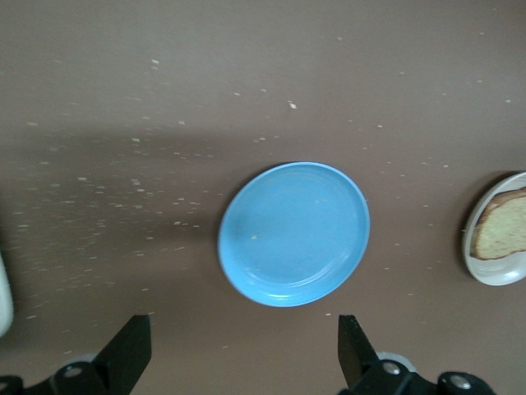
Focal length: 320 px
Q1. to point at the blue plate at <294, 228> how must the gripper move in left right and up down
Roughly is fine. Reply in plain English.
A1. Roughly 5 cm to the right and 0 cm up.

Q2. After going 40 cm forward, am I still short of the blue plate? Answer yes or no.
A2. no

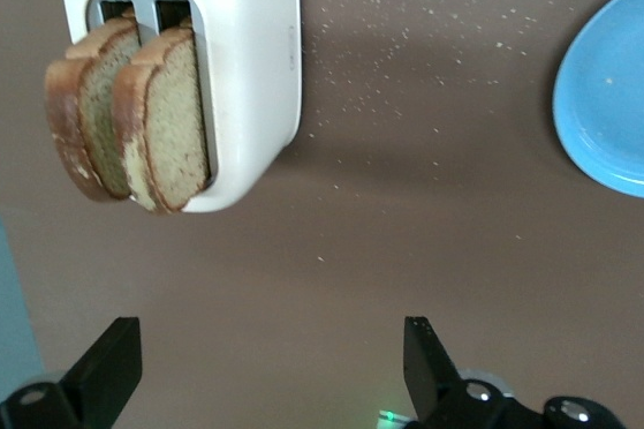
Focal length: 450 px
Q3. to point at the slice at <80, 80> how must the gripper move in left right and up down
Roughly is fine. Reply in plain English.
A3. Roughly 11 cm to the left and 10 cm up.

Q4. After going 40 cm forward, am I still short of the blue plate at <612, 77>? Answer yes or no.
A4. no

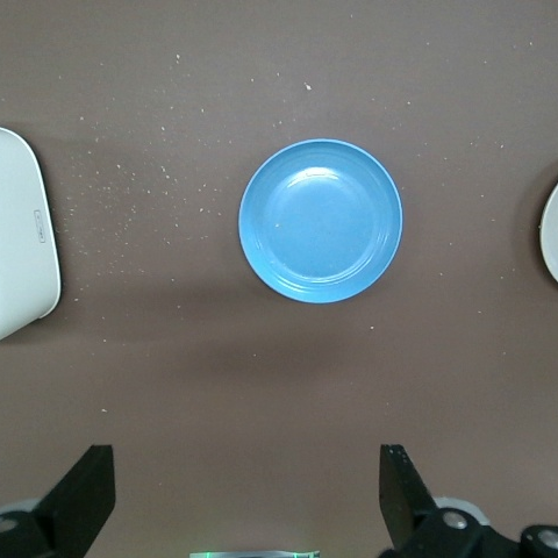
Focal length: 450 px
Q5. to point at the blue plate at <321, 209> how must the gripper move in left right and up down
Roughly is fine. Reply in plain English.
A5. Roughly 6 cm to the right and 12 cm up.

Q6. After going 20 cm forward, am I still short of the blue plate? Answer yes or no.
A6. yes

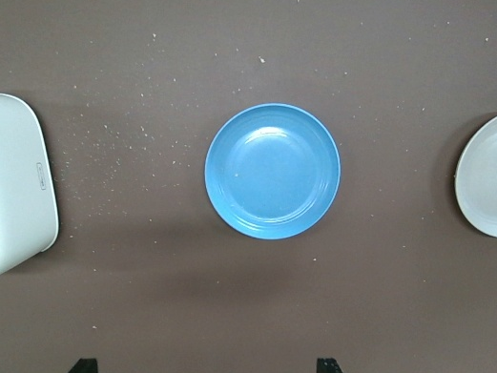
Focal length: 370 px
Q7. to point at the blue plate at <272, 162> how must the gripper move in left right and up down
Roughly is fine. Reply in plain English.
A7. Roughly 7 cm to the right and 12 cm up.

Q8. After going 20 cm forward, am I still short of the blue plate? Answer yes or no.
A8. yes

